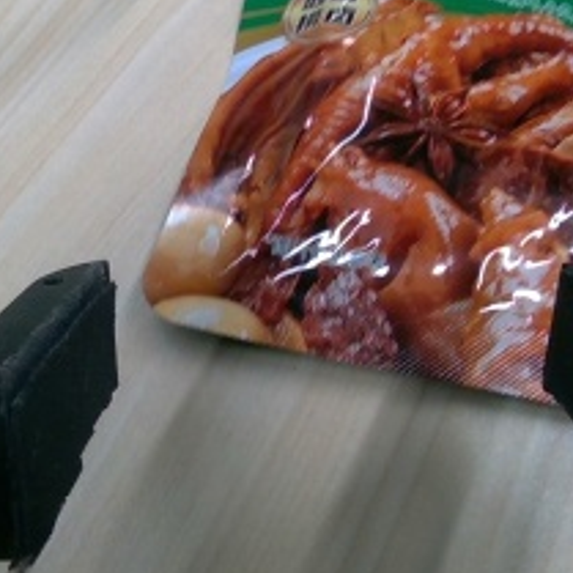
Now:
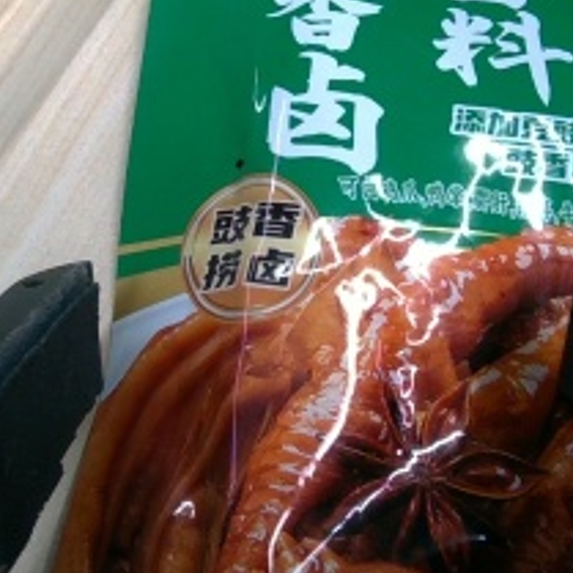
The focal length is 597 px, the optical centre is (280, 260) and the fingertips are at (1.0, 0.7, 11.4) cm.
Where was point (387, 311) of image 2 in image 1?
[416, 41]
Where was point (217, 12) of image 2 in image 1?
out of view
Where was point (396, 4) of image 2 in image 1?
out of view
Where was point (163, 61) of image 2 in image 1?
out of view
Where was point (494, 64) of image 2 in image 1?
out of view
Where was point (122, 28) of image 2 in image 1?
out of view
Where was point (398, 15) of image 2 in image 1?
out of view
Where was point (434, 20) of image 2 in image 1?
out of view
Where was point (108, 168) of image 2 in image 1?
out of view
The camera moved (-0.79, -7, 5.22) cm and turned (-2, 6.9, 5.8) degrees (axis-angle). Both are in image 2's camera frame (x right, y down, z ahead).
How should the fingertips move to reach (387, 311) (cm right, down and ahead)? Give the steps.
Same point in image 1: (416, 41)
Lens distortion: small
With the camera's turn undone = (416, 41) rotated by (2, -6.9, -5.8) degrees = (320, 12)
Disparity in y = 12 - 311 = -299 px
Pixels from centre = 12 - 260 = -248 px
Depth = (focal length · move down - pixels from centre · move ahead) / disparity = (597 · (-7) - (-248) · 5.22) / (-299) = (-4179 - (-1294.56)) / (-299) = -2884.44 / (-299) = 9.6 cm
Right of the camera = (x - centre x) · depth / focal length = (387 - 280) · 9.6 / 597 = 1.7 cm
Down from the camera = (y - centre y) · depth / focal length = (311 - 260) · 9.6 / 597 = 0.8 cm
From the fingertips = (right, down, depth) - fingertips = (1.7, 0.8, 9.6) - (1.0, 0.7, 11.4) = (0.7, 0.1, -1.8) cm
Between the fingers? yes
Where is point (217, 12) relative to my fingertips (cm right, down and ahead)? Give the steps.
Same point in image 1: out of view, so can't triangulate
Depth by eye ≈ 12.8 cm
Right of the camera = (x - centre x) · depth / focal length = (217 - 280) · 12.8 / 597 = -1.4 cm
Down from the camera = (y - centre y) · depth / focal length = (12 - 260) · 12.8 / 597 = -5.3 cm
From the fingertips = (right, down, depth) - fingertips = (-1.4, -5.3, 12.8) - (1.0, 0.7, 11.4) = (-2.4, -6.0, 1.4) cm
Between the fingers? no
